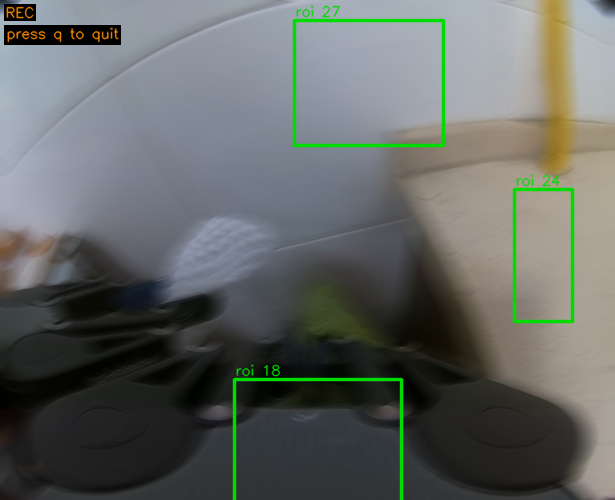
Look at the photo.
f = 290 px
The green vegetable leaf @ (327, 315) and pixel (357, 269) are 10.0 inches apart.
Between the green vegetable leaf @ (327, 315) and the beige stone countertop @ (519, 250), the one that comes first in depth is the green vegetable leaf.
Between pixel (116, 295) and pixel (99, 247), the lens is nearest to pixel (116, 295).
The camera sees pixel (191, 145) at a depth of 8.5 inches.
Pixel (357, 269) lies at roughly 15.1 inches from the camera.
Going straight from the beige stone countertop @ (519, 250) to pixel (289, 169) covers 8.1 inches.
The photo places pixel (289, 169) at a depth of 9.9 inches.
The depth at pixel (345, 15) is 5.7 inches.
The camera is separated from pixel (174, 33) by 5.5 inches.
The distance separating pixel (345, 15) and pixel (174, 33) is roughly 4.7 inches.
